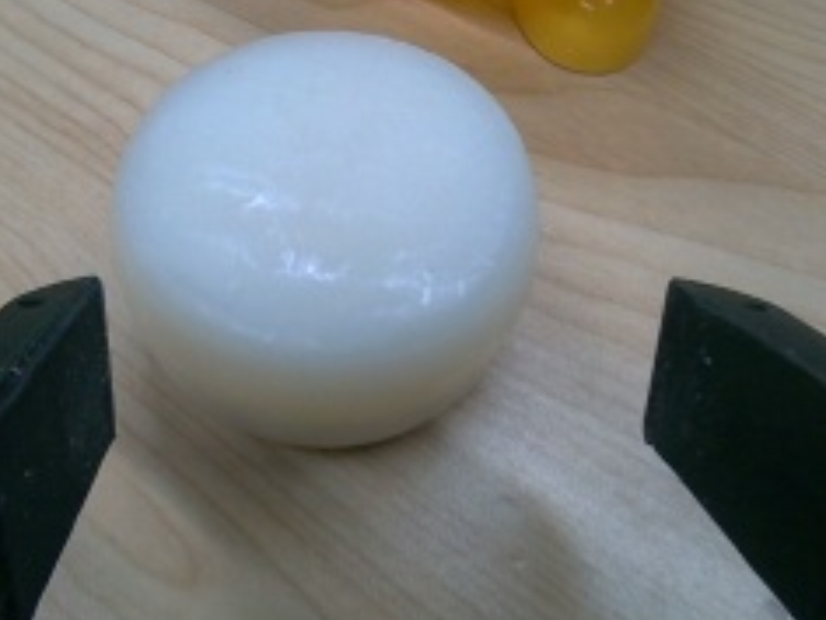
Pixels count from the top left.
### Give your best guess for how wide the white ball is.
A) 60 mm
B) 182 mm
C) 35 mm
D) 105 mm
A

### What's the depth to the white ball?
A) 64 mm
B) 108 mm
B

